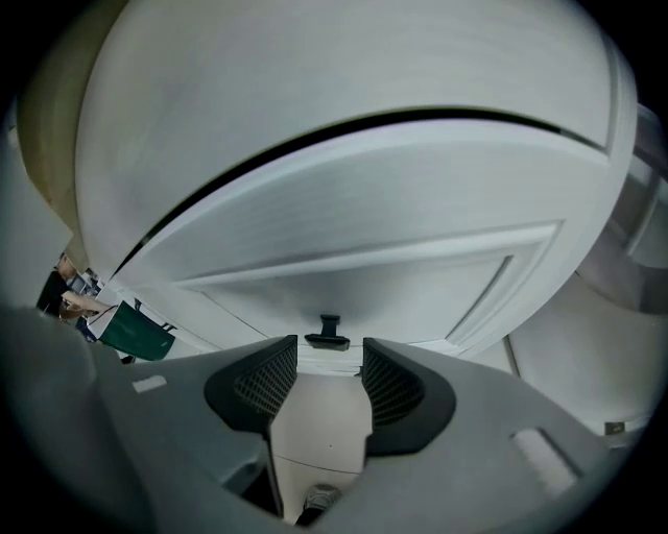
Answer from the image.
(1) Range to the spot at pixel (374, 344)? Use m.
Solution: approx. 0.094 m
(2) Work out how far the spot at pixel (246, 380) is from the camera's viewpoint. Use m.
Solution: approx. 0.052 m
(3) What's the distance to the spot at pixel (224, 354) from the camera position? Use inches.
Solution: approx. 2.5 in
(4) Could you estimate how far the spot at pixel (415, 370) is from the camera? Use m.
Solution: approx. 0.057 m
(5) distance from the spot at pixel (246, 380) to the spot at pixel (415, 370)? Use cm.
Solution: approx. 7.4 cm
